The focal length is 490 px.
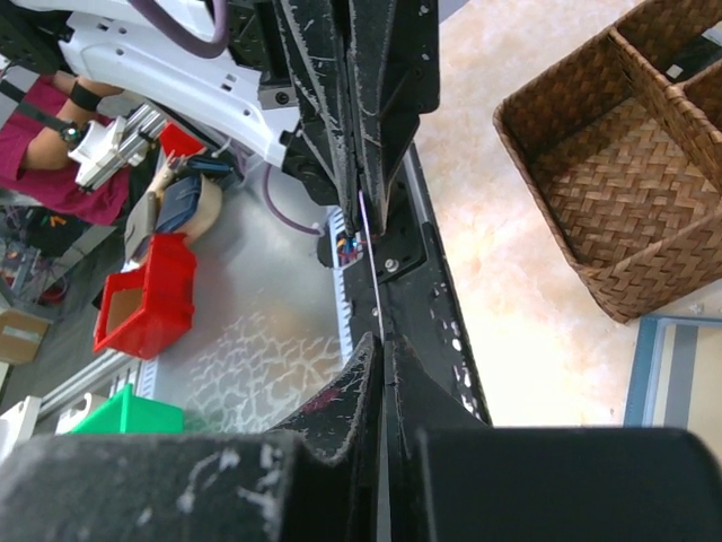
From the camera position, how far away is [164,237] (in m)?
0.755

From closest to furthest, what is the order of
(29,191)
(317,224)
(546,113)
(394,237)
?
(546,113)
(394,237)
(317,224)
(29,191)

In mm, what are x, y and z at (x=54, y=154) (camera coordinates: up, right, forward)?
(309, -808, 1354)

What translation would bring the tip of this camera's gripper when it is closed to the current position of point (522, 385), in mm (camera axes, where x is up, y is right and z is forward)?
(-67, 116, 217)

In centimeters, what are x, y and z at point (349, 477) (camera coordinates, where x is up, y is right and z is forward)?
(-1.9, -0.1, 4.5)

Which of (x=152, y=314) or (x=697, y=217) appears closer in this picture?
(x=697, y=217)

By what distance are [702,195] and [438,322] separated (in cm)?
23.1

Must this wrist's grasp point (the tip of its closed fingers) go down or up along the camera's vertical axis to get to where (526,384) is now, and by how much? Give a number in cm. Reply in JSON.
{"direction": "down", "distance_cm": 6.5}

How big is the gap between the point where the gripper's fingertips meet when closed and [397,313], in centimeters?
32.9

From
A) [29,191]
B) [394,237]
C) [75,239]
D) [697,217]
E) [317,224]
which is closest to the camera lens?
[697,217]

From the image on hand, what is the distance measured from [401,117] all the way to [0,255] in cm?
414.5

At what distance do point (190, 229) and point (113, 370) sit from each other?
25.4 centimetres

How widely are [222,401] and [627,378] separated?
44.9 centimetres

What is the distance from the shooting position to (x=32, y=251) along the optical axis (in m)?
3.406

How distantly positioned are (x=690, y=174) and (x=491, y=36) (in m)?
0.323

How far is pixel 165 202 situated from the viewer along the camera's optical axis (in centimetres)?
80.4

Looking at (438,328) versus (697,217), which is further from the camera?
(438,328)

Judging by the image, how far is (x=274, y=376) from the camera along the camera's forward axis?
0.551 metres

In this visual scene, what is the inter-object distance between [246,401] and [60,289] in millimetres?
3745

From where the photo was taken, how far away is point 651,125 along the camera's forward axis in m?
0.382

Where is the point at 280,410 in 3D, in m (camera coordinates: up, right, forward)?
(-0.147, -0.084, 0.520)

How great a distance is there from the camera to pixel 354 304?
517mm

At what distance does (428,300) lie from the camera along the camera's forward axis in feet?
1.514

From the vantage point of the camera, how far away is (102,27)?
41.1cm

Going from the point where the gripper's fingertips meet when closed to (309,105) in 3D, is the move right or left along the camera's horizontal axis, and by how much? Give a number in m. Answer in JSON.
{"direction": "left", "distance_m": 0.029}

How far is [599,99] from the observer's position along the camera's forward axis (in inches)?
16.02

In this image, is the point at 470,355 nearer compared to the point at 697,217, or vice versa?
the point at 697,217
